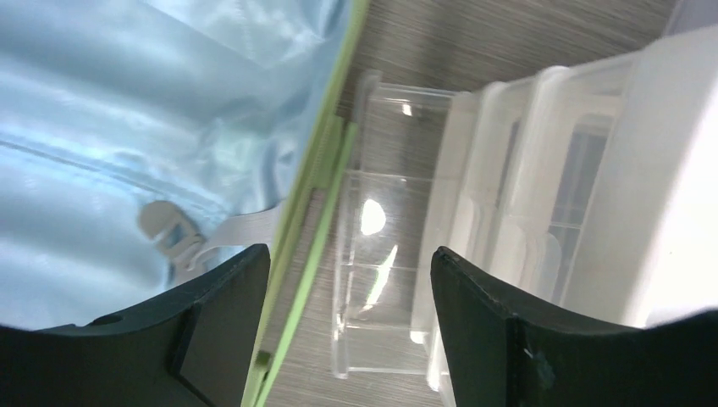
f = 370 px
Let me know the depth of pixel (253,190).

approx. 10.9 in

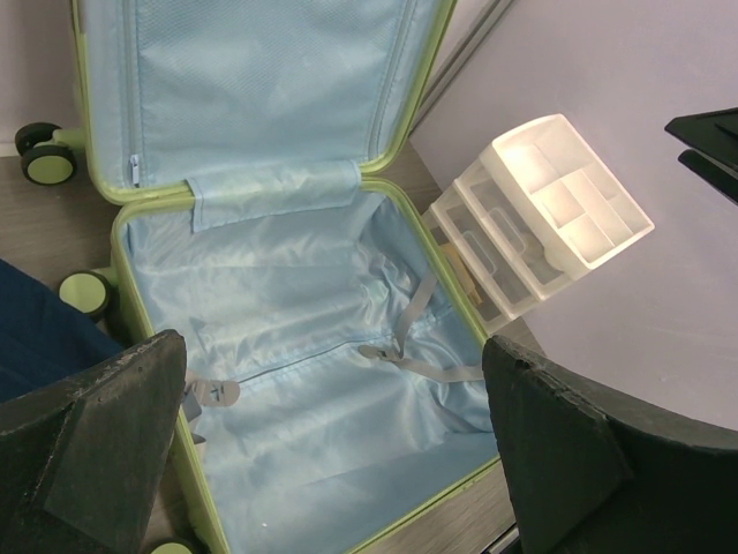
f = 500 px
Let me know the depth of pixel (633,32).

approx. 29.6 in

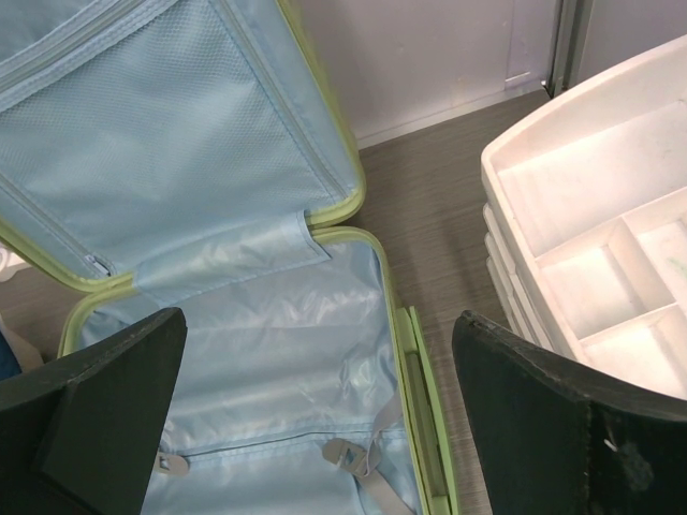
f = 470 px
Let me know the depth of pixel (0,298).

approx. 31.5 in

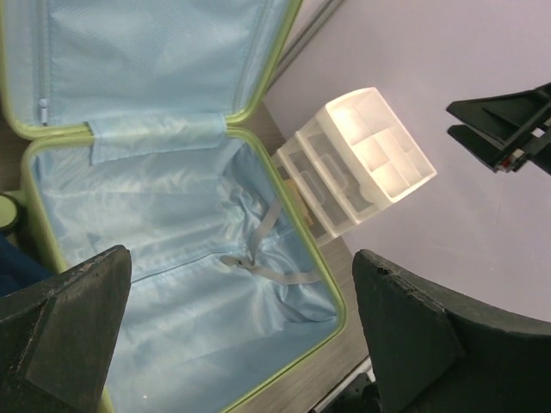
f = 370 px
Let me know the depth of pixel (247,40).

approx. 24.4 in

